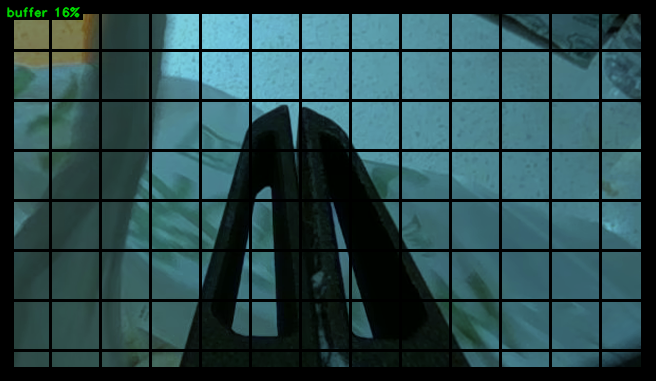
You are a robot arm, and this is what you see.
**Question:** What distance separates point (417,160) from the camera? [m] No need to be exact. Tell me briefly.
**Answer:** I'd estimate 0.52 m.

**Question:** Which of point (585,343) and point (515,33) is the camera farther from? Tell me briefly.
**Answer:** The farther one is point (515,33).

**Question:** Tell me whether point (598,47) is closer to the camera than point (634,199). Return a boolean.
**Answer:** false

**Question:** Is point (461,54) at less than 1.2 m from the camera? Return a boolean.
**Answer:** true

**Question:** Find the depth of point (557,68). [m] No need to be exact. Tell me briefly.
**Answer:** 0.64 m.

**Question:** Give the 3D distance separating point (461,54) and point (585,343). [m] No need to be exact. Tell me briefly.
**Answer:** Just about 0.29 m.

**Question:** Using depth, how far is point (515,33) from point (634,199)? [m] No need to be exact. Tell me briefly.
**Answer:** ~0.20 m

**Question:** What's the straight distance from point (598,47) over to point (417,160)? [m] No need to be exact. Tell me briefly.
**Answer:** Somewhere around 0.26 m.

